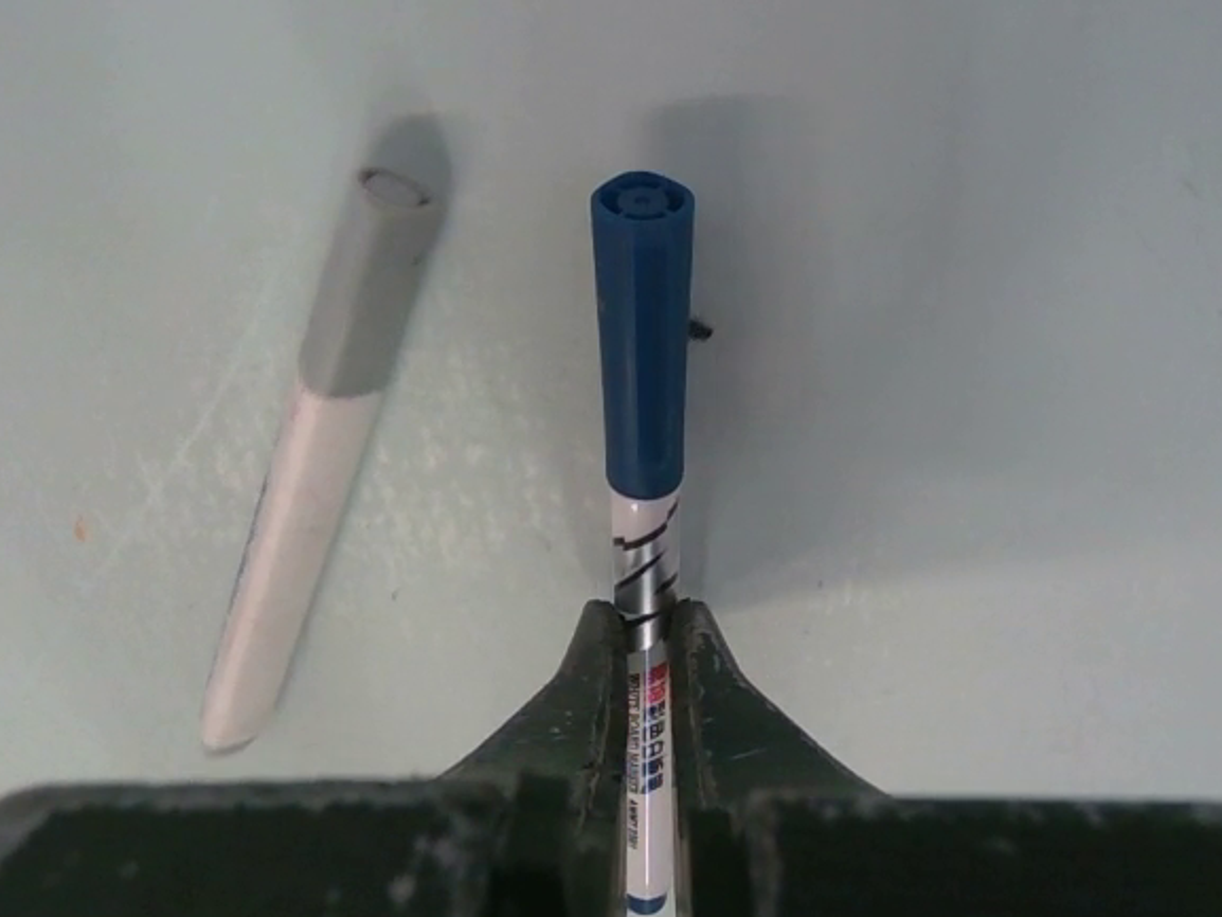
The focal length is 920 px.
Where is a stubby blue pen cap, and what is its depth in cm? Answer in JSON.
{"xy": [644, 202], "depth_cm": 10.4}
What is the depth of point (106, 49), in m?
0.117
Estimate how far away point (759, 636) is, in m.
0.156
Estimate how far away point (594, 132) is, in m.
0.114
